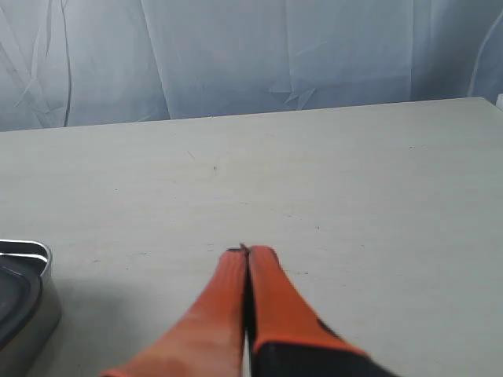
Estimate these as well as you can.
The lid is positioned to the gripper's left.
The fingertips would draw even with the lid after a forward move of 0.130m.
